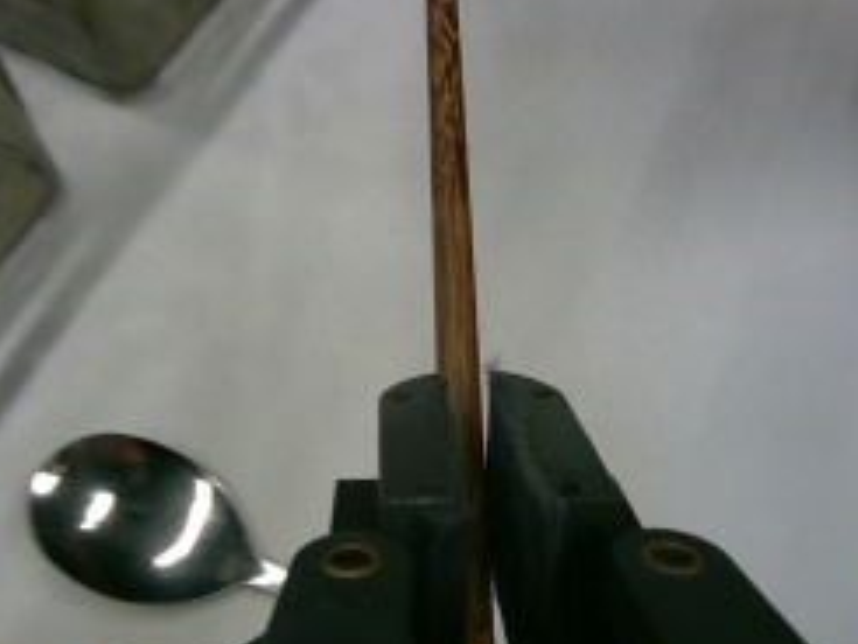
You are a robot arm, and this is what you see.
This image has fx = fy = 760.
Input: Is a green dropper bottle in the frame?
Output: no
Input: Point to the spoon, then give the depth in meters.
Output: <138, 512>, 0.173 metres
